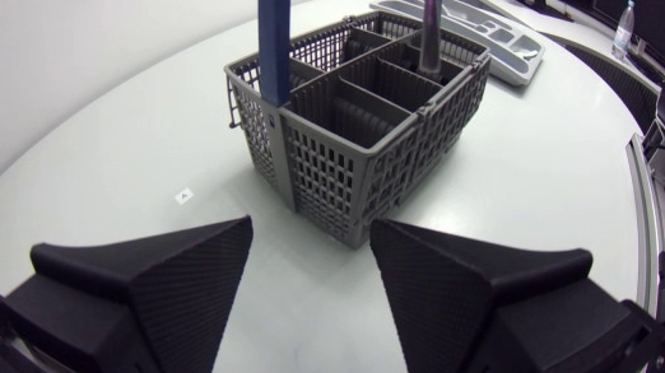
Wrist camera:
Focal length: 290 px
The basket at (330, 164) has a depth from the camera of 172mm.
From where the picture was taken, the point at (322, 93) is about 206mm away.
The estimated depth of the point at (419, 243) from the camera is 76mm.
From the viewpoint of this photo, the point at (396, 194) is 217mm away.
